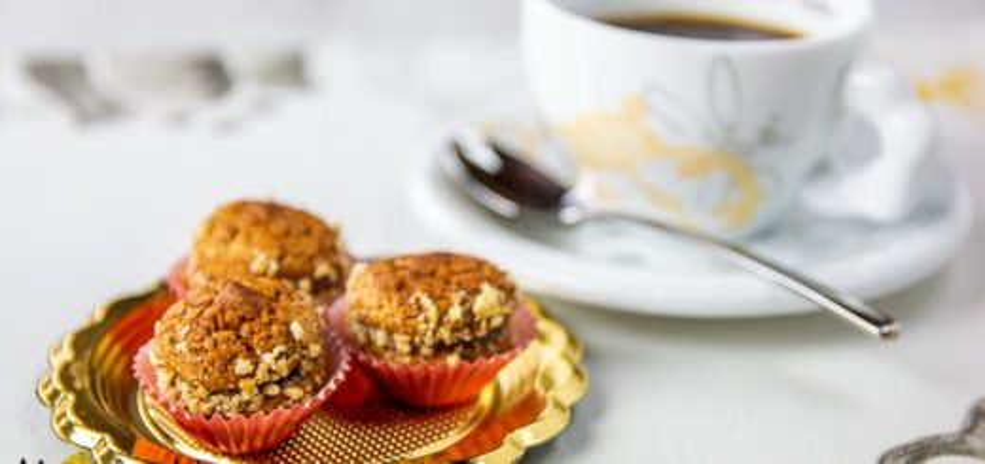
Of the two, the metal spoon at (569, 207) and the orange paper cupcake liner at (245, 425), the farther is the metal spoon.
Based on the photo, the length of the spoon handle at (775, 275) is estimated at 0.082 m.
Measured along its longest side, the white saucer at (688, 267) is about 0.144 m.
